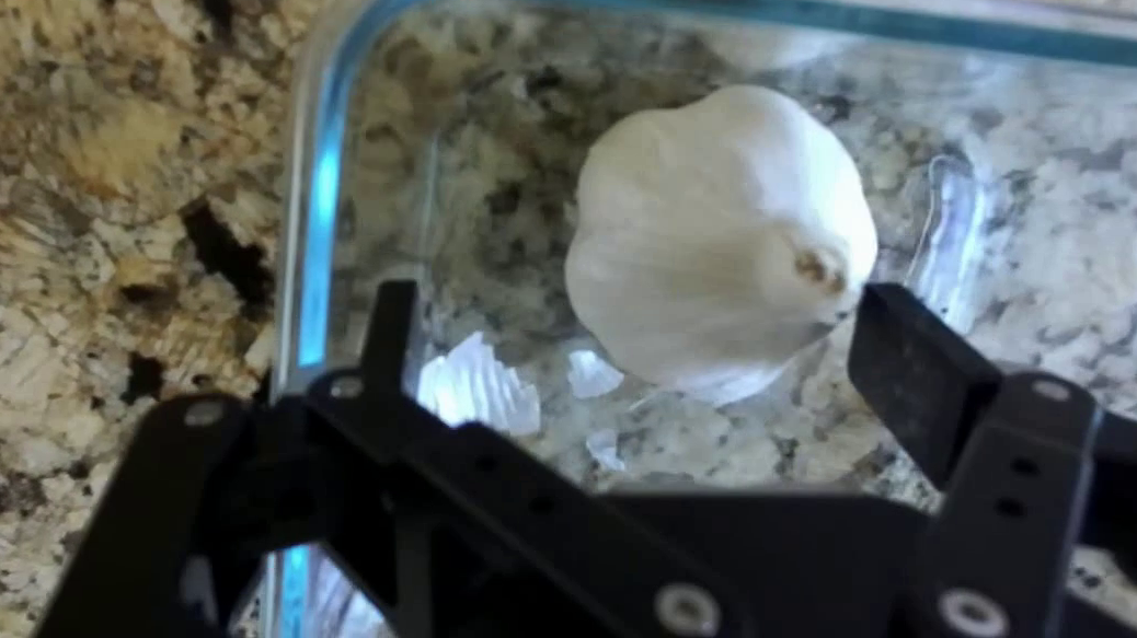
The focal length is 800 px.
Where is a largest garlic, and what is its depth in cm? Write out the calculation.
Location: (725, 245)
Opposite edges: (598, 339), (828, 130)
Size in the image = sqrt((828 - 598)**2 + (339 - 130)**2) = 311 px
Actual size ~ 6.2 cm
Distance = focal length * actual size / size in the image = 800 * 6.2 / 311 = 15.9 cm
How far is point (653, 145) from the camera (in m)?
0.162
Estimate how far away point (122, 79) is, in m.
0.185
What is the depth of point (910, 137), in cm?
18.0
